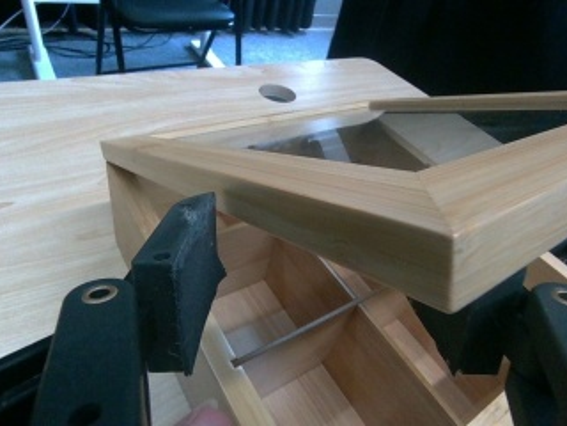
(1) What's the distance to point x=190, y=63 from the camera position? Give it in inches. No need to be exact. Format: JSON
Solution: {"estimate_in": 70}
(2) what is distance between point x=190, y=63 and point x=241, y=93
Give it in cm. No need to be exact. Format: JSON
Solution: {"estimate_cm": 145}
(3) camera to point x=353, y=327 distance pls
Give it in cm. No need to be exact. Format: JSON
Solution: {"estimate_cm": 20}
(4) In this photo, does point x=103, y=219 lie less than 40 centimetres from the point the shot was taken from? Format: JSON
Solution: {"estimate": true}
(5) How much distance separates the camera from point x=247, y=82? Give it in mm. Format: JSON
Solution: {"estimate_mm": 510}
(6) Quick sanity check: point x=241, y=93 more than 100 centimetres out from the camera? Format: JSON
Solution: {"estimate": false}
